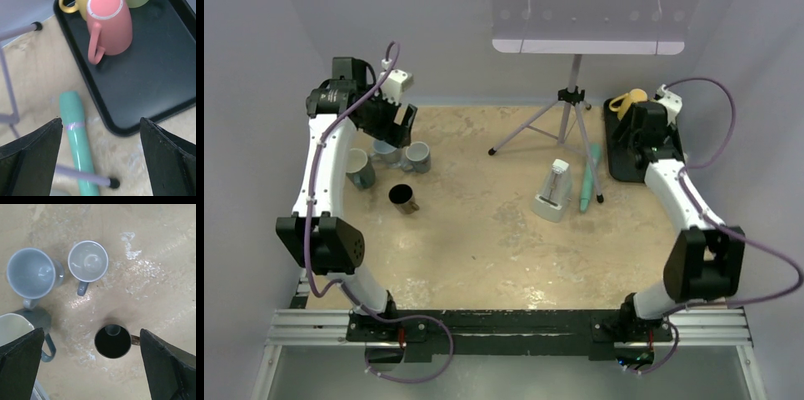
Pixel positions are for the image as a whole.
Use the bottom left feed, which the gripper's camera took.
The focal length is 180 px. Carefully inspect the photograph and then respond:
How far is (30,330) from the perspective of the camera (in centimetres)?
30.8

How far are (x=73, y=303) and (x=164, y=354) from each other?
0.322 metres

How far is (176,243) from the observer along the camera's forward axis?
362mm

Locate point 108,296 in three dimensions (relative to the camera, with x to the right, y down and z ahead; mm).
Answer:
(23, -11, 391)

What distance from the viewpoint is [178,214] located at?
1.157 ft

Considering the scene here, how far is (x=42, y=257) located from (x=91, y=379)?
0.303 metres

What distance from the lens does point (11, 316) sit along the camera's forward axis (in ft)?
0.977

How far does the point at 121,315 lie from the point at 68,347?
0.484 feet

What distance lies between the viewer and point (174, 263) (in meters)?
0.368

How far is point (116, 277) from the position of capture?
0.383 metres

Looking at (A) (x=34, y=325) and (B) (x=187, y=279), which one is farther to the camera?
(B) (x=187, y=279)

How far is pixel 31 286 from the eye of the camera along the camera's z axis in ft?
1.076

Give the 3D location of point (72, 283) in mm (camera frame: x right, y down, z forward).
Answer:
(-56, -40, 392)

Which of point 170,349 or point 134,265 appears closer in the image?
point 170,349

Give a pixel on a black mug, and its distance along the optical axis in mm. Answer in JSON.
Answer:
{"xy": [112, 341], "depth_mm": 364}

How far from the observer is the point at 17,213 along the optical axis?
37.8 centimetres

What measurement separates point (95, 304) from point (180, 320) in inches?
7.61

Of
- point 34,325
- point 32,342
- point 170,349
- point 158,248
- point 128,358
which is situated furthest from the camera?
point 128,358
